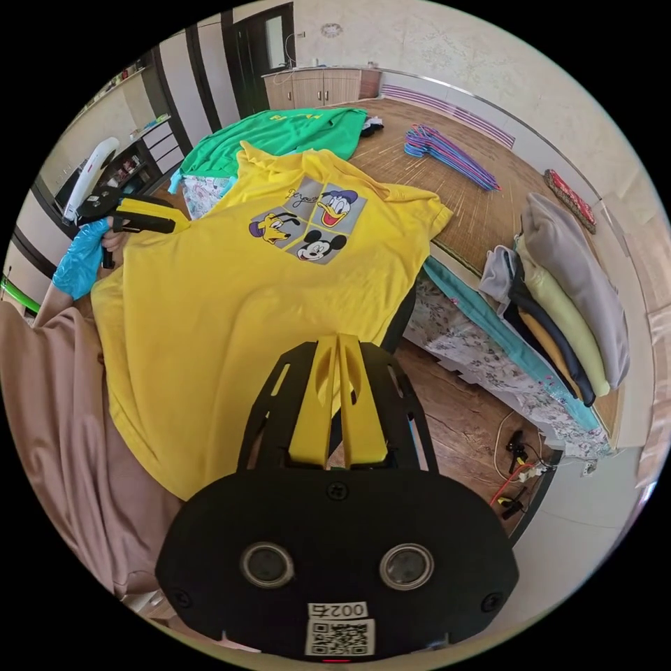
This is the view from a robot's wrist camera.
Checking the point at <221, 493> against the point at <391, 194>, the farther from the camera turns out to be the point at <391, 194>.
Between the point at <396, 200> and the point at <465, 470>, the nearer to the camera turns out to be the point at <396, 200>.
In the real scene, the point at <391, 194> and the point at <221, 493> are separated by 0.566 metres, point to point.
